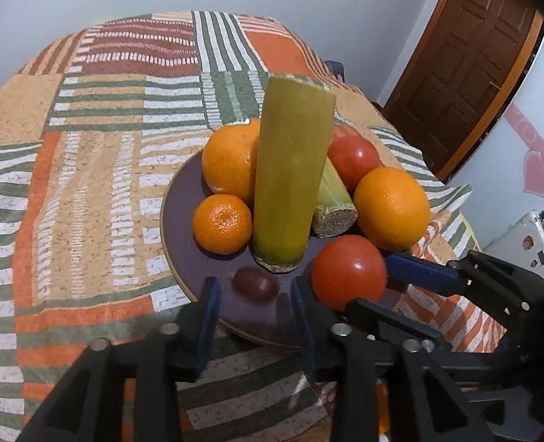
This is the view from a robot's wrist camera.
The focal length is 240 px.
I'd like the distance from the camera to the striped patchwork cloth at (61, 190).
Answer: 14.4 centimetres.
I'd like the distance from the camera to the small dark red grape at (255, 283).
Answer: 13.2 centimetres.
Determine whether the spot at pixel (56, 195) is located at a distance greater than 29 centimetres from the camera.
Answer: No.
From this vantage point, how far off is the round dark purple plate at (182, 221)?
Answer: 15.0 centimetres.
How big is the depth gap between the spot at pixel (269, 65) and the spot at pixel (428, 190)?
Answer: 5.3 centimetres.
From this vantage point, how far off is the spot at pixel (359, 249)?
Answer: 12.1 centimetres.
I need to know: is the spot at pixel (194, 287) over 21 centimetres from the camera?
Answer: No.
